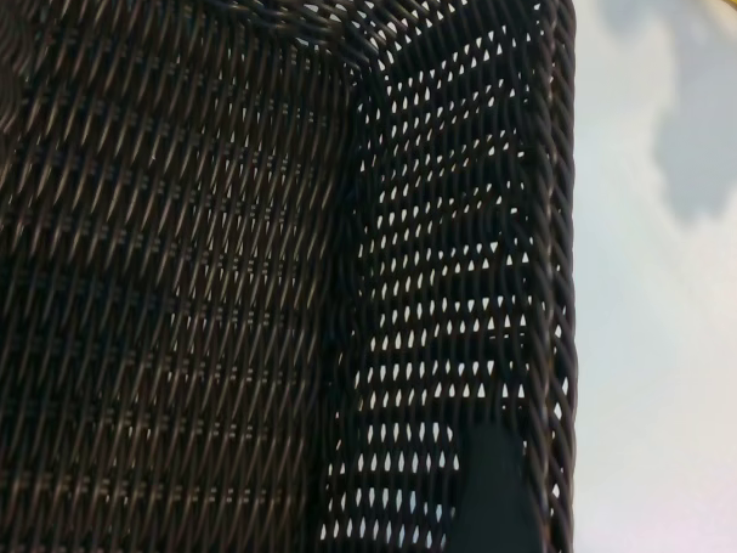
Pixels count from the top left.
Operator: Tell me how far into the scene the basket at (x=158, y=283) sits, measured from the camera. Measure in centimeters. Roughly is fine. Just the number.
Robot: 25
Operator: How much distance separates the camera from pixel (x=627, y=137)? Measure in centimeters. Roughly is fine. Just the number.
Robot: 43
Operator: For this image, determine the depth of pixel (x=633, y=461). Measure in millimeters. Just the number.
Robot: 382
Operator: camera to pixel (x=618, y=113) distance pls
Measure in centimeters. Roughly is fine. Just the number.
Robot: 43
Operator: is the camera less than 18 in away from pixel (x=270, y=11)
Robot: Yes
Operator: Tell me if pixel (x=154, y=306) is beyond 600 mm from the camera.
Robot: No
